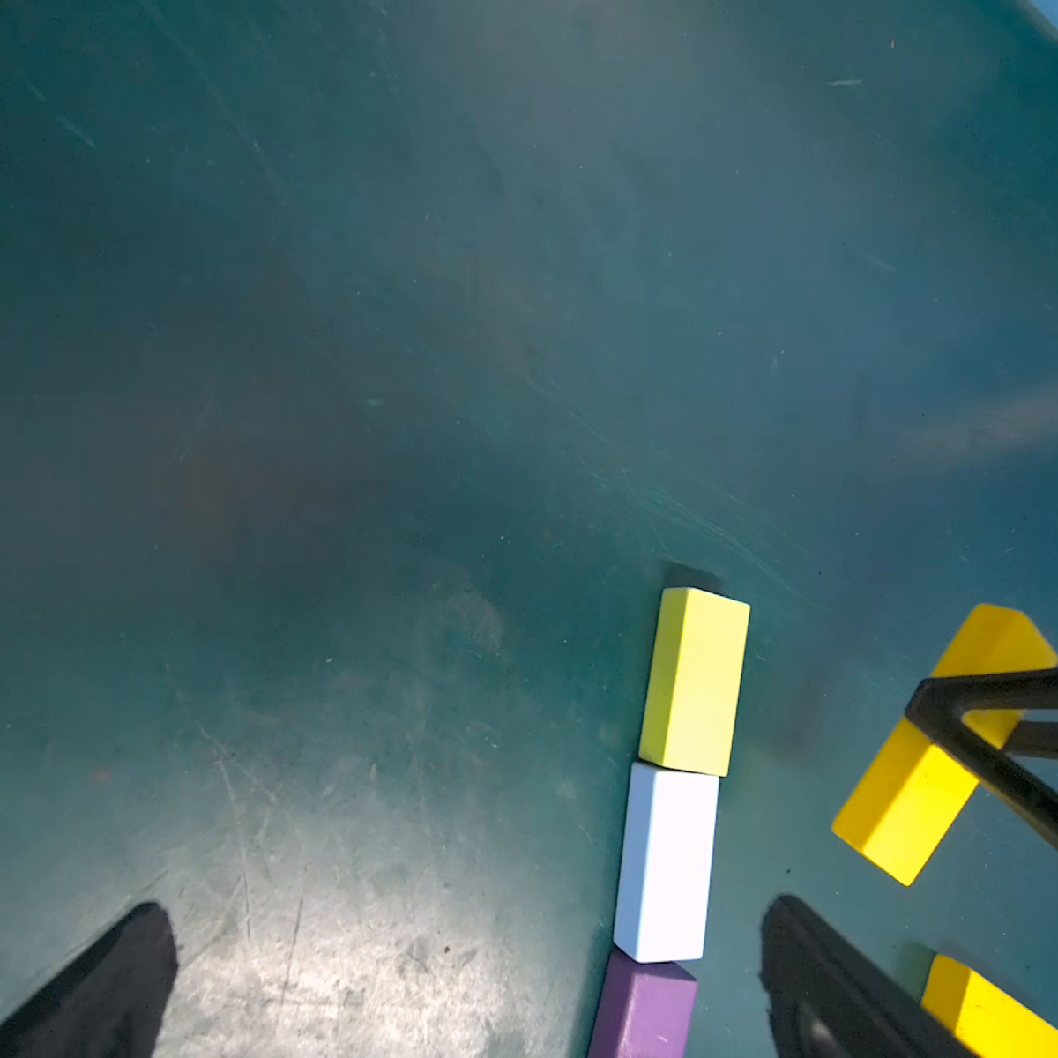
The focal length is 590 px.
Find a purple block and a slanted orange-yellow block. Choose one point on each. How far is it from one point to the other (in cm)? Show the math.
Purple block: pixel (644, 1019), depth ≈ 19.6 cm
Slanted orange-yellow block: pixel (913, 791), depth ≈ 18.5 cm
Difference across the image ≈ 11.0 cm
Depth difference = 19.6 − 18.5 = 1.1 cm
Distance = √(difference across the image² + depth difference²) = √(11.0² + 1.1²) = 11.1 cm
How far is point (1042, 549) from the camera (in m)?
0.307
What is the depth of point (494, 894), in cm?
19.3
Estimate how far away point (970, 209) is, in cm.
29.3
